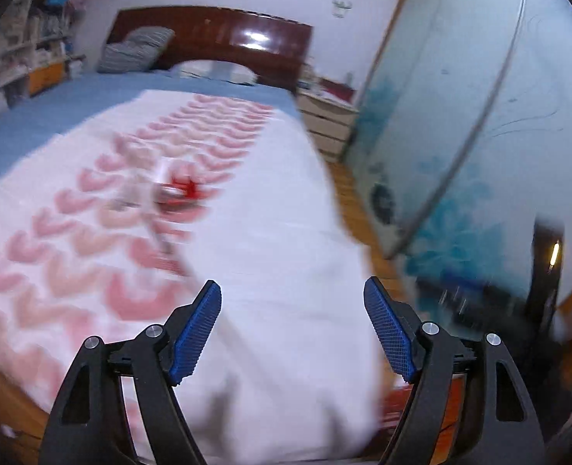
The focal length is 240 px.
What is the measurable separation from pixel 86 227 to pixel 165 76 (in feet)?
4.92

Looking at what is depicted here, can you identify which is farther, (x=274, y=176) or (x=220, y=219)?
(x=274, y=176)

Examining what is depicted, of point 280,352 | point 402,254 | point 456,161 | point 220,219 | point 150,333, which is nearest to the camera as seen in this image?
point 150,333

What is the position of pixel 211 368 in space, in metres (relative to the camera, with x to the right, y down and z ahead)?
(-0.062, 0.114, 0.170)

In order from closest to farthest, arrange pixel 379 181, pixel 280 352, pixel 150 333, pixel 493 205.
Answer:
pixel 150 333, pixel 280 352, pixel 493 205, pixel 379 181

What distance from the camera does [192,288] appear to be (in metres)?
0.23

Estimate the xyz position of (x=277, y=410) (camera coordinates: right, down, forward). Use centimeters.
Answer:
(-0.8, 14.6, 15.5)

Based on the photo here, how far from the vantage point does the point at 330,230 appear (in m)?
0.38

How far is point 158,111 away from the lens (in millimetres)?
692

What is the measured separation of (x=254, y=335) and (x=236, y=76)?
1.68 m

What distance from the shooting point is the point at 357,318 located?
27.5cm

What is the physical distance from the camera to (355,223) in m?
1.42

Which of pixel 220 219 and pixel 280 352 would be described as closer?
pixel 280 352

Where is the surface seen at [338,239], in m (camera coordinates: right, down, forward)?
(0.084, 0.011, 0.377)

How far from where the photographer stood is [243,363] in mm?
182

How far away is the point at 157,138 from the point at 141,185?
0.29 m

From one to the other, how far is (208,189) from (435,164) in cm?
107.8

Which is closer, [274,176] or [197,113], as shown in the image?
[274,176]

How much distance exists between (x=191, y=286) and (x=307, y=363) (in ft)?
0.47

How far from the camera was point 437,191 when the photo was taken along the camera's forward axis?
949mm

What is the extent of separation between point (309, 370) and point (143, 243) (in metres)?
0.24

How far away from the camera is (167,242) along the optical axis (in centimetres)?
27.7

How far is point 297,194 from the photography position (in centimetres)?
45.0
